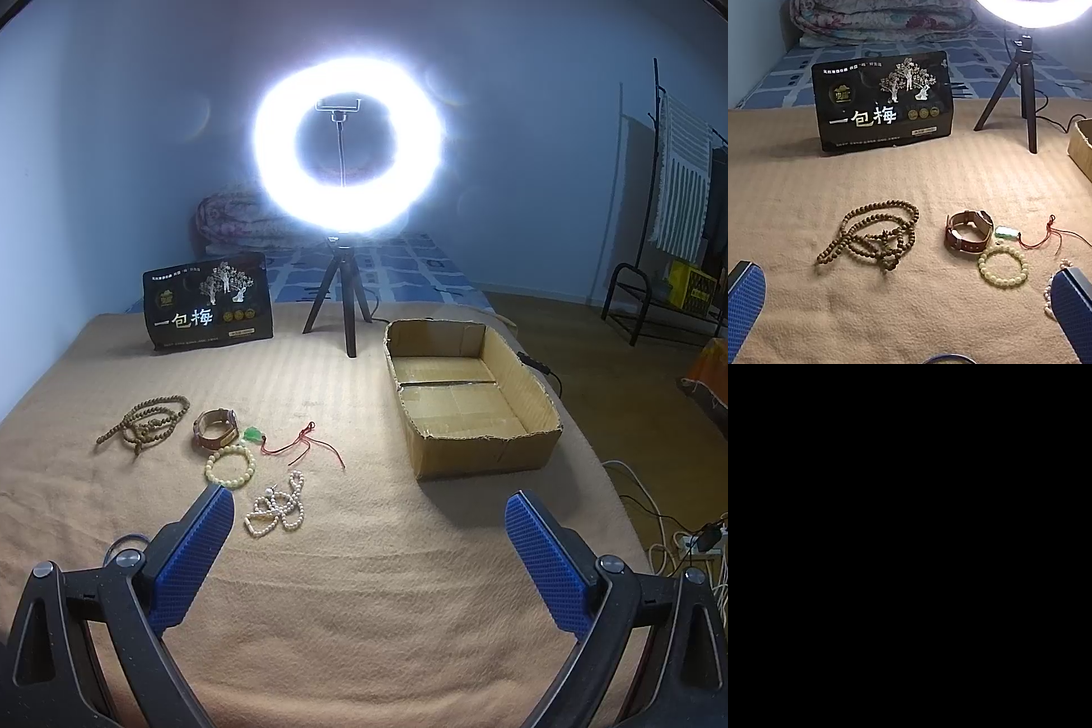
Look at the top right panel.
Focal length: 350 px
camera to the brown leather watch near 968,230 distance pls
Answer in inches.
Depth: 17.0 in.

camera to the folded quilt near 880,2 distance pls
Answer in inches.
Depth: 46.7 in.

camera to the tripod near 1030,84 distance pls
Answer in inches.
Depth: 22.6 in.

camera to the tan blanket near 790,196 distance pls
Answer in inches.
Depth: 19.2 in.

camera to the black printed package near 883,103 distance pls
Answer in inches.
Depth: 22.7 in.

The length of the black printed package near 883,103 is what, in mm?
around 237 mm

